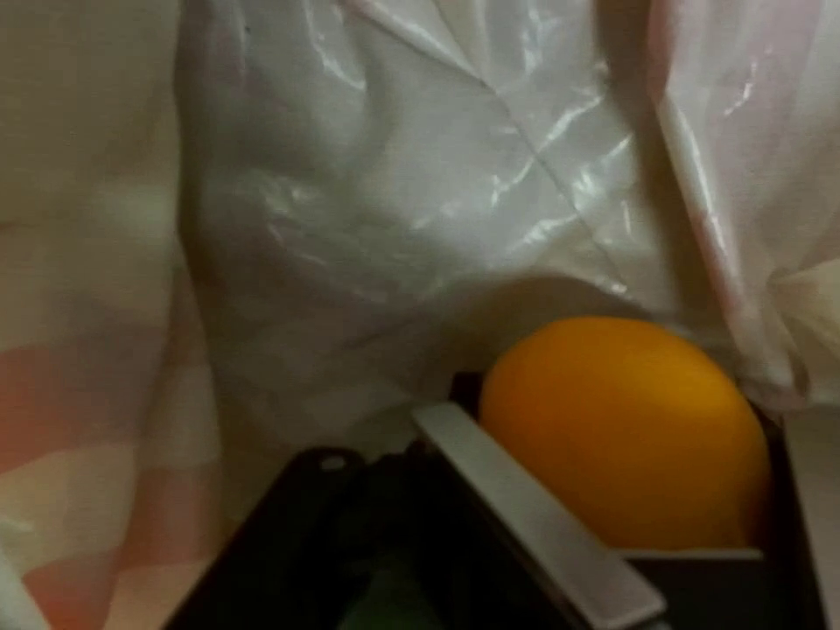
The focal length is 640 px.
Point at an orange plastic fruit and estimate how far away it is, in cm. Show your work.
Position in the image: (614, 409)
Opposite edges: (533, 334), (755, 542)
Span in the image = sqrt((755 - 533)**2 + (542 - 334)**2) = 304 px
Real span ~ 5.7 cm
Depth = focal length * real span / span in the image = 640 * 5.7 / 304 = 12.0 cm
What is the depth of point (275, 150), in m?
0.132
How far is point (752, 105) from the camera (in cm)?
14.1
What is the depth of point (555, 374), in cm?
12.9
